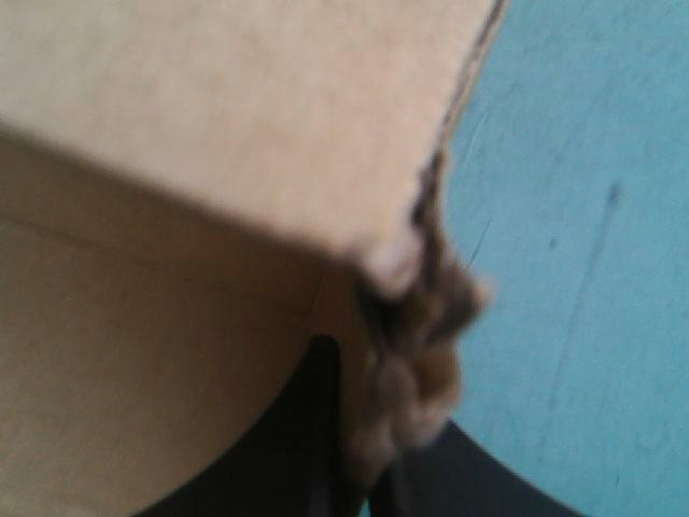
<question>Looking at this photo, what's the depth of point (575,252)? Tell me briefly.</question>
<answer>24.4 cm or so.</answer>
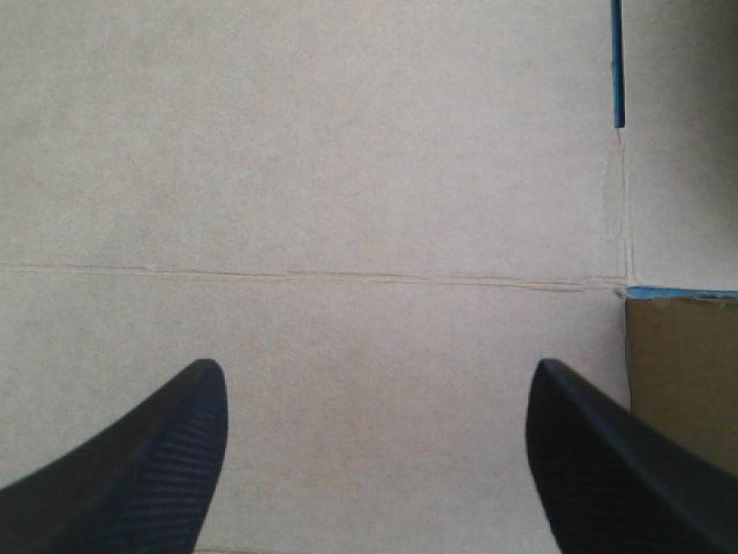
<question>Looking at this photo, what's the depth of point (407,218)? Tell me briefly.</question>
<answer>22.3 cm or so.</answer>
